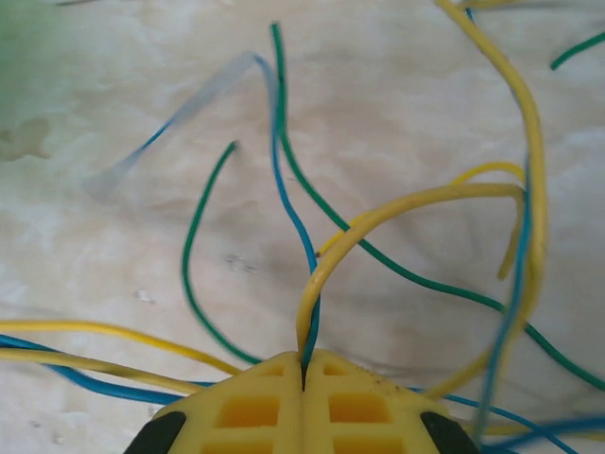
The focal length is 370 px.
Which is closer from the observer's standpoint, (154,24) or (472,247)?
(472,247)

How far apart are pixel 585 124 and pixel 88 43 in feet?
0.859

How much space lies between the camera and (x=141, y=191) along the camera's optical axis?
19.3 cm

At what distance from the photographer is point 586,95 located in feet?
0.484

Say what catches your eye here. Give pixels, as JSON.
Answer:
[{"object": "yellow cable", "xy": [378, 216]}, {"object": "blue cable", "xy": [296, 221]}]

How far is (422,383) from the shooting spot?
0.144 metres

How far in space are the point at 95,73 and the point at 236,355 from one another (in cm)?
18.0

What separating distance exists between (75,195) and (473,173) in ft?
0.663

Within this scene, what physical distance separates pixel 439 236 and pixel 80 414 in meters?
0.187

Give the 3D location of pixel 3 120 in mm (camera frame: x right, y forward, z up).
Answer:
(-185, 227, 68)

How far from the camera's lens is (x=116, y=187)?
19.7 centimetres

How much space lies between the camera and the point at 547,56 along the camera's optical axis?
15.4 centimetres

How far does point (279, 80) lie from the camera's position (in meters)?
0.183

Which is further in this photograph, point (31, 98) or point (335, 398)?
point (31, 98)

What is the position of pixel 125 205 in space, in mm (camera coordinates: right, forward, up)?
(-93, 194, 13)

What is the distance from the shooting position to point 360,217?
162 mm

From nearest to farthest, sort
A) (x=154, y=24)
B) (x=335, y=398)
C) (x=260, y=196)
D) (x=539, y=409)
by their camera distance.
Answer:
(x=335, y=398) → (x=539, y=409) → (x=260, y=196) → (x=154, y=24)

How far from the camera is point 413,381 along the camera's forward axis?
14.5cm
